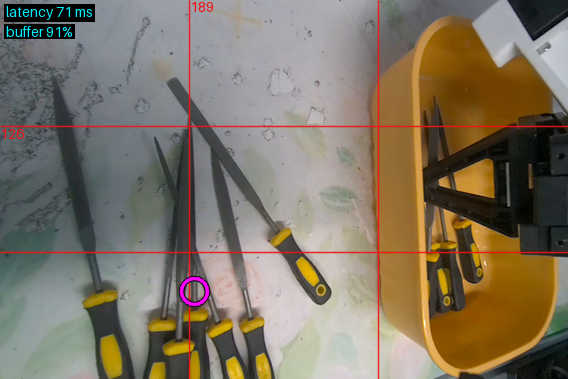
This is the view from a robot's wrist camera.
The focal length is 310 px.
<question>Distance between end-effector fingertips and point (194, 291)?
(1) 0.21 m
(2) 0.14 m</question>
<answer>(2) 0.14 m</answer>
